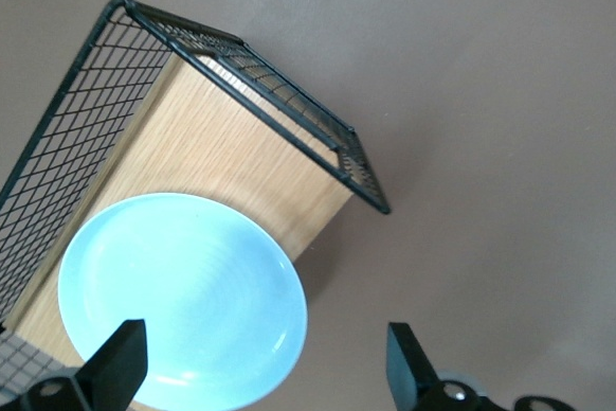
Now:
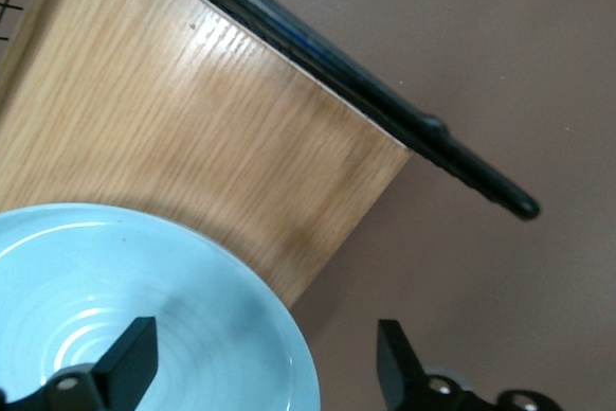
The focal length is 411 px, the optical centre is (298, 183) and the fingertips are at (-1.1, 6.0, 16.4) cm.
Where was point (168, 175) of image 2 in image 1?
[225, 179]
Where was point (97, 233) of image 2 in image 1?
[183, 211]
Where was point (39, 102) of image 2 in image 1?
[156, 134]
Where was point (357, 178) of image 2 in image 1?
[335, 188]
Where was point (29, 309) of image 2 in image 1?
[140, 254]
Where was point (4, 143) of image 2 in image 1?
[134, 156]
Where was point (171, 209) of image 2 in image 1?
[226, 198]
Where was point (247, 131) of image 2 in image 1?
[272, 157]
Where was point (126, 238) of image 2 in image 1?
[198, 215]
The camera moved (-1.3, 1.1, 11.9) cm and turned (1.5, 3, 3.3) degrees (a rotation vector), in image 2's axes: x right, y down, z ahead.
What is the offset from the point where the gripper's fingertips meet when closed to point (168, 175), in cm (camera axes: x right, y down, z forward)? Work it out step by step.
In image 1: (225, 179)
Lens distortion: small
With the camera's turn undone = (225, 179) rotated by (-1.5, -3, -3.3) degrees = (203, 195)
Parallax in x = 203 - 168 = 35 px
Pixels from centre = 203 - 298 = -95 px
Depth = (focal length * move right - pixels from centre * move ahead) / parallax = (411 * (-1.3) - (-95) * 11.9) / 35 = (-534.3 - (-1130.5)) / 35 = 596.2 / 35 = 17.0 cm
Right of the camera = (x - centre x) * depth / focal length = (168 - 298) * 17.0 / 411 = -5.4 cm
Down from the camera = (y - centre y) * depth / focal length = (175 - 183) * 17.0 / 411 = -0.3 cm
From the fingertips = (right, down, depth) - fingertips = (-5.4, -0.3, 17.0) - (-1.1, 6.0, 16.4) = (-4.3, -6.3, 0.6) cm
Between the fingers? no
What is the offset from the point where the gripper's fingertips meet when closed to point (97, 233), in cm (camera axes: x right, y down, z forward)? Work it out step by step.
In image 1: (183, 211)
Lens distortion: small
With the camera's turn undone = (183, 211) rotated by (-1.5, -3, -3.3) degrees = (161, 230)
Parallax in x = 161 - 97 = 64 px
Pixels from centre = 161 - 298 = -137 px
Depth = (focal length * move right - pixels from centre * move ahead) / parallax = (411 * (-1.3) - (-137) * 11.9) / 64 = (-534.3 - (-1630.3)) / 64 = 1096 / 64 = 17.1 cm
Right of the camera = (x - centre x) * depth / focal length = (97 - 298) * 17.1 / 411 = -8.4 cm
Down from the camera = (y - centre y) * depth / focal length = (233 - 183) * 17.1 / 411 = 2.1 cm
From the fingertips = (right, down, depth) - fingertips = (-8.4, 2.1, 17.1) - (-1.1, 6.0, 16.4) = (-7.3, -3.9, 0.7) cm
Between the fingers? no
